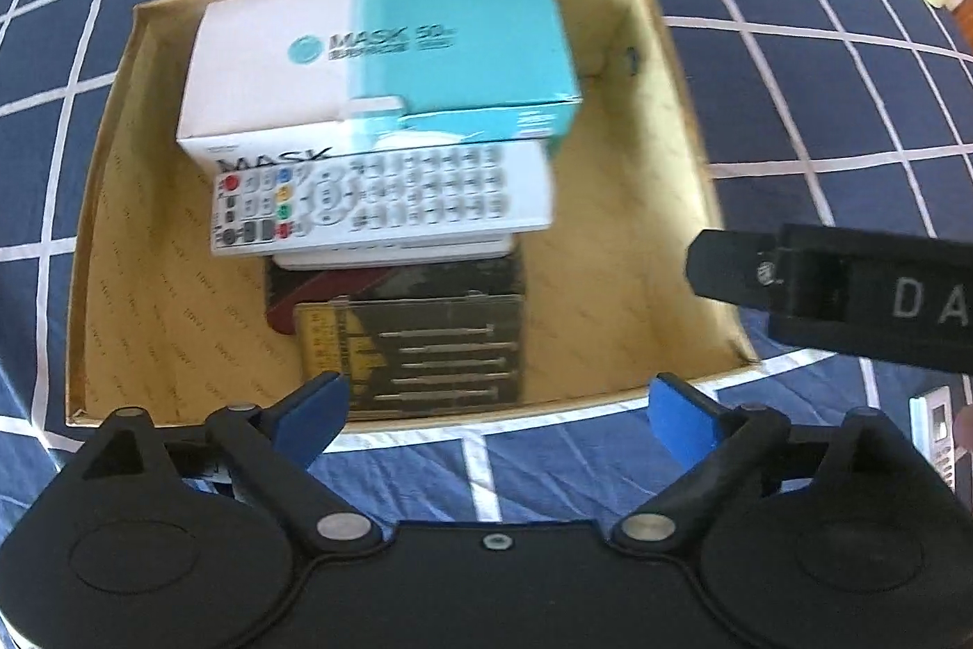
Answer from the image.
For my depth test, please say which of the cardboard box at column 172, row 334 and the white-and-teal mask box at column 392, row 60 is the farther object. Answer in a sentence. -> Looking at the cardboard box at column 172, row 334 and the white-and-teal mask box at column 392, row 60, the one further back is the cardboard box.
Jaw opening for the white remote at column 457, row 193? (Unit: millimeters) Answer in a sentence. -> To fit around the white remote at column 457, row 193, the fingers should spread 46 mm.
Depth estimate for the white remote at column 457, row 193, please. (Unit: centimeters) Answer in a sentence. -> In this image, the depth of the white remote at column 457, row 193 is roughly 24.9 cm.
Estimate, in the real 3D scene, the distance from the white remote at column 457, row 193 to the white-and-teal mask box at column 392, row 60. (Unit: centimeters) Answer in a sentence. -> As the crow flies, the white remote at column 457, row 193 to the white-and-teal mask box at column 392, row 60 is 7.3 cm.
